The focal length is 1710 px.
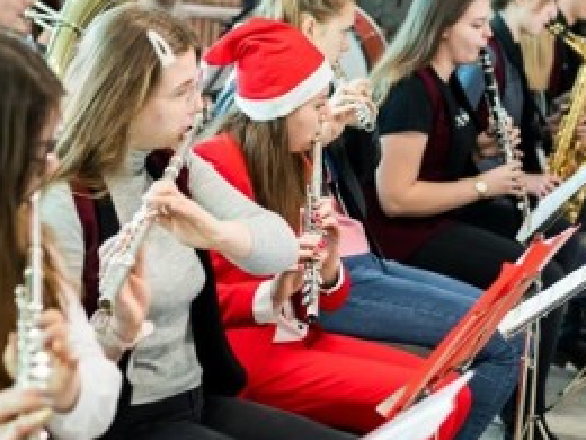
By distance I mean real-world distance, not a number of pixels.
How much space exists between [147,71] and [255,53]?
58cm

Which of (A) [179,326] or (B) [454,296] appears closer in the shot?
(A) [179,326]

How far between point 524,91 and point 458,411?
78.0 inches

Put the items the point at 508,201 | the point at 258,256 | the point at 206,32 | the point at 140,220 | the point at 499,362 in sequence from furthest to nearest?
the point at 206,32
the point at 508,201
the point at 499,362
the point at 258,256
the point at 140,220

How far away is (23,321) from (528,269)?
105cm

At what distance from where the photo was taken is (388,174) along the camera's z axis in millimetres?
4123

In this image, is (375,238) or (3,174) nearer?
(3,174)

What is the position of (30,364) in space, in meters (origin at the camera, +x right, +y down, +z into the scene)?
(-0.27, 0.15, 1.78)

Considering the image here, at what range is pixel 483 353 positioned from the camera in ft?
12.0

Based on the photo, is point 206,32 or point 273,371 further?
point 206,32

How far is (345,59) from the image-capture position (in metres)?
5.34

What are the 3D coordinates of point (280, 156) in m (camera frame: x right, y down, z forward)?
(-0.02, -0.12, 3.13)

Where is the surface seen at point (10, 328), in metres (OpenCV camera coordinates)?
(-0.31, 0.12, 1.91)

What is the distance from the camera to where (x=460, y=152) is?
14.2ft

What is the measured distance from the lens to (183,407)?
8.86ft

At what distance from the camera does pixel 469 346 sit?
2.65 metres

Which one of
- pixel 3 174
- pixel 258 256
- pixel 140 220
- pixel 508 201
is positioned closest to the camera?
pixel 3 174

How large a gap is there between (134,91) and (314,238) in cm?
58

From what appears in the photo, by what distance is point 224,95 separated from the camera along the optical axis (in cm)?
362

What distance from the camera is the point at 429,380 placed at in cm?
254

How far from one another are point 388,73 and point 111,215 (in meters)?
1.74

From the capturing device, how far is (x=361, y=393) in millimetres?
3140

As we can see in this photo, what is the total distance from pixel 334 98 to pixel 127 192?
3.00ft
